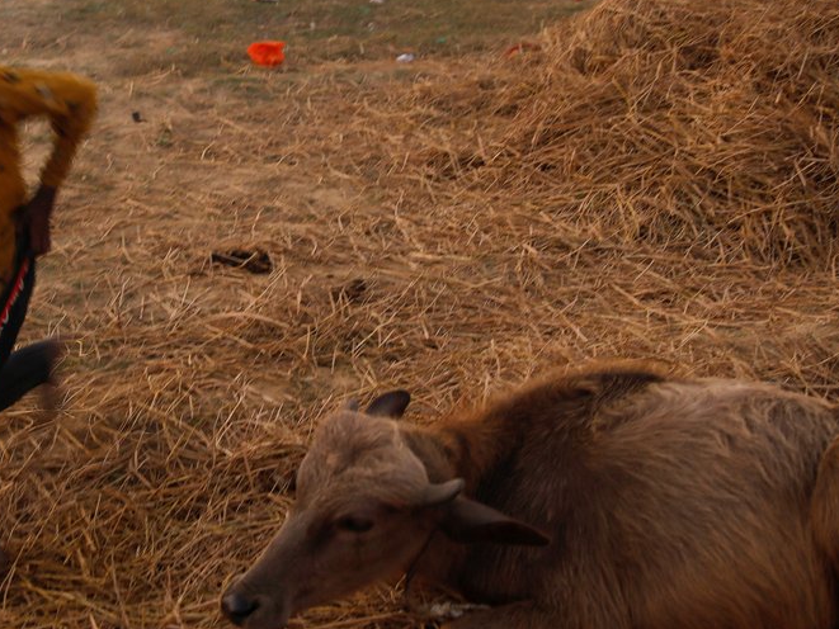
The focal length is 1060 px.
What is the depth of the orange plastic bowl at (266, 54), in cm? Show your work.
Opposite edges: (246, 52), (285, 52)
True size ≈ 37.8 cm
Size in the image = 285 - 246 = 39 px
Depth = focal length × true size / size in the image = 1060 × 37.8 / 39 = 1027.4 cm
